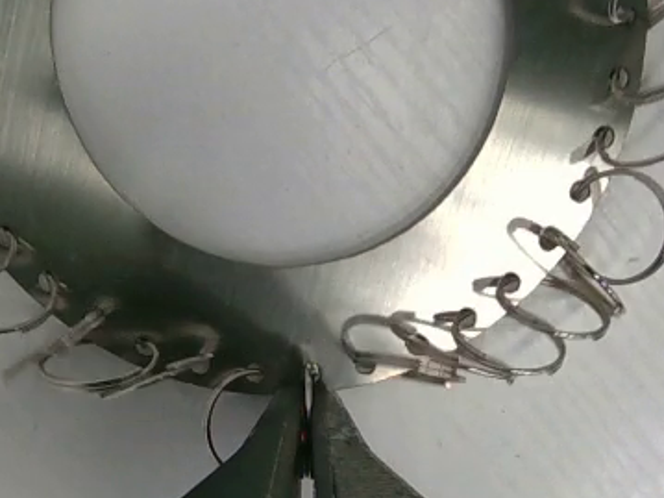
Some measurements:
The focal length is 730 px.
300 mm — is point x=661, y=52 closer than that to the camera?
Yes
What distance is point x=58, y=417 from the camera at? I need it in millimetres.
146 mm
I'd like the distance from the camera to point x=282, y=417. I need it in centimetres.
12.2 cm
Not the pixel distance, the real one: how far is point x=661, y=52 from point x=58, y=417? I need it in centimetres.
14.2 cm
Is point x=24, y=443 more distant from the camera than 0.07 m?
Yes
